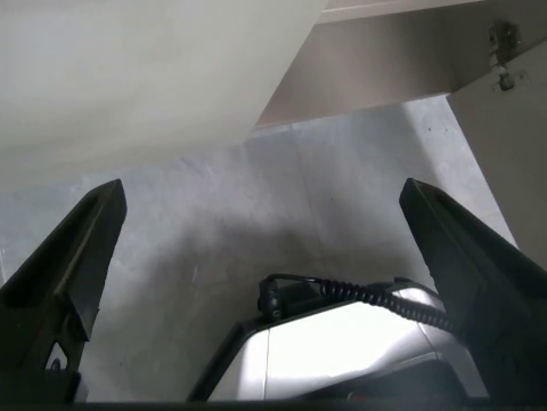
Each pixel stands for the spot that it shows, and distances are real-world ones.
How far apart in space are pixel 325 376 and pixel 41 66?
1.537 feet

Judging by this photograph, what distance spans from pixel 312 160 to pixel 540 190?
359mm

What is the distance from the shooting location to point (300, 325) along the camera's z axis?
466 mm

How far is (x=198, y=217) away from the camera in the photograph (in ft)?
2.19

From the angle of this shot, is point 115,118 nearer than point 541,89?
Yes

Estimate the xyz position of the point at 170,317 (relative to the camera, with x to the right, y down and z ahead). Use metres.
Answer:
(-0.183, 0.198, 0.641)

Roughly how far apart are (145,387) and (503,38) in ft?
2.55

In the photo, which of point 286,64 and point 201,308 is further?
point 201,308

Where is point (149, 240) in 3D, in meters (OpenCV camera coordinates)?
(-0.220, 0.062, 0.642)

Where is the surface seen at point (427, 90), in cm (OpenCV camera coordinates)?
(25.5, -19.1, 65.1)

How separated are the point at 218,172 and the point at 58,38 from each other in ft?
1.60

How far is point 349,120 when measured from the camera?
0.76 meters

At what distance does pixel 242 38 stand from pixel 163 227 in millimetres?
449

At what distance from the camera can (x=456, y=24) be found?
24.98 inches

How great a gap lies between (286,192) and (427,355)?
0.35 metres

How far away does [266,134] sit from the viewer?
0.72 meters

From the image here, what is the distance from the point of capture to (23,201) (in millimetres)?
585

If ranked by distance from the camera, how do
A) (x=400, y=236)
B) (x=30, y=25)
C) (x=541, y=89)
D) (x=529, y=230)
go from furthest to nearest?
(x=400, y=236), (x=529, y=230), (x=541, y=89), (x=30, y=25)

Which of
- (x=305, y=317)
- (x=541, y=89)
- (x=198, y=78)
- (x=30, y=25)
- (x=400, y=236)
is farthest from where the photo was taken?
(x=400, y=236)

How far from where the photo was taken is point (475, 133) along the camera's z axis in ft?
2.15

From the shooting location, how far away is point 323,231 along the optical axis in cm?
72.5

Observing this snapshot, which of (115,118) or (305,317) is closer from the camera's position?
(115,118)

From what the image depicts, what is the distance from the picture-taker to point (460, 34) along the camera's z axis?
2.062 ft
